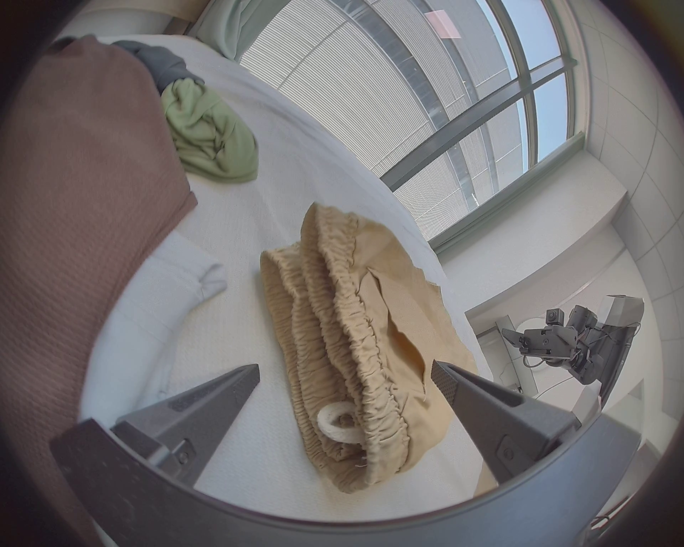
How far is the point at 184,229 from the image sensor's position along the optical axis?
3.55 inches

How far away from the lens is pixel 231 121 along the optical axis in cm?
12.3

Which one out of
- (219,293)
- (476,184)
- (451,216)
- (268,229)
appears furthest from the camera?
(451,216)

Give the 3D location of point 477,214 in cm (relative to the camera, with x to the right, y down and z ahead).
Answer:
(142.0, -62.2, 162.0)

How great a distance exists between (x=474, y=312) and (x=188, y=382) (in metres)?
2.409

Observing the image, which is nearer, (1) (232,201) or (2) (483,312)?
(1) (232,201)

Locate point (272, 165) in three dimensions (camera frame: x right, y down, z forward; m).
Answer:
(-0.087, -0.137, 0.205)

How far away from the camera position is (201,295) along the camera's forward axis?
7.9cm

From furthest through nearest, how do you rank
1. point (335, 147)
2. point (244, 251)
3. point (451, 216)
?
1. point (451, 216)
2. point (335, 147)
3. point (244, 251)

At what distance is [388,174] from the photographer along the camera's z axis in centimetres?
137.4

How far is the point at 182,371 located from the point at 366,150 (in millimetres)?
1481

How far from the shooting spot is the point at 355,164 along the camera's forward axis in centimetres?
74.8

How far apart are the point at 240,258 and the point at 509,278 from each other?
87.32 inches

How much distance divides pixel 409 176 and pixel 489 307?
1.748m

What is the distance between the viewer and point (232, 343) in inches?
3.34

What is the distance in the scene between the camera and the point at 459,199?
162.6 centimetres

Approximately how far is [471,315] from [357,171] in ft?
7.126

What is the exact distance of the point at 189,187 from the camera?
0.097 m

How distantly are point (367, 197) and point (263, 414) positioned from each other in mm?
504

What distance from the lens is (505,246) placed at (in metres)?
1.518

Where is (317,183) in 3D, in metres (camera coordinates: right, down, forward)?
(-0.038, -0.143, 0.272)

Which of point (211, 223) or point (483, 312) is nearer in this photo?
point (211, 223)

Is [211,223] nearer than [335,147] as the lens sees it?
Yes
